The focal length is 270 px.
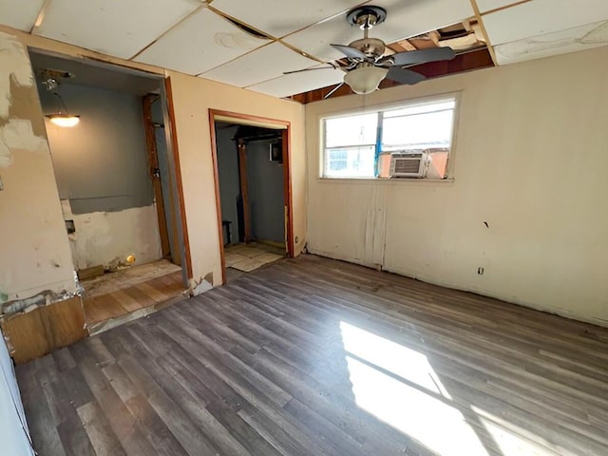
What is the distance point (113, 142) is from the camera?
376 cm

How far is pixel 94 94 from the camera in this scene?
351cm

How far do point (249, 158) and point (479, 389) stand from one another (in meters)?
4.98

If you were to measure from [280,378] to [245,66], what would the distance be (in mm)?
2862

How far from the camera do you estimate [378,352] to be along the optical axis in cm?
225

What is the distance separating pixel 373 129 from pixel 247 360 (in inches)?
129

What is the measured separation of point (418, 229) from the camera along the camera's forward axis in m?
3.56

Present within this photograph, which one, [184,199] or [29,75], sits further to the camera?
[184,199]

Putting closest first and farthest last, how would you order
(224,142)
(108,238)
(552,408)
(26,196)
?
1. (552,408)
2. (26,196)
3. (108,238)
4. (224,142)

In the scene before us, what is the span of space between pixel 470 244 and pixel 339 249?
1871mm

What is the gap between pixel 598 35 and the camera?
207 centimetres

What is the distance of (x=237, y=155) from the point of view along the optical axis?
210 inches

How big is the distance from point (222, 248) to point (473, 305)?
10.2ft

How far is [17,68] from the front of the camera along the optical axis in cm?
195

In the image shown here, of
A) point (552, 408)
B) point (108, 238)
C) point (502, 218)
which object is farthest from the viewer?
point (108, 238)

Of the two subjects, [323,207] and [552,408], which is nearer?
[552,408]

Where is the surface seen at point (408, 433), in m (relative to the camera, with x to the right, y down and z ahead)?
(0.62, 1.21, 1.57)

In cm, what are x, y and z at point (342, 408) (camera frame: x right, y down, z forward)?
(25, 118, 173)

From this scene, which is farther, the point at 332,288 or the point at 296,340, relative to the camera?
the point at 332,288

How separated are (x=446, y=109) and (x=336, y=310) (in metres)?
2.69

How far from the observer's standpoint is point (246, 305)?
10.0ft

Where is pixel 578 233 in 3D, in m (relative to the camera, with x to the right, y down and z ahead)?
(2.67, 0.05, 2.59)

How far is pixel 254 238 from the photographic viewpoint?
5.68 meters
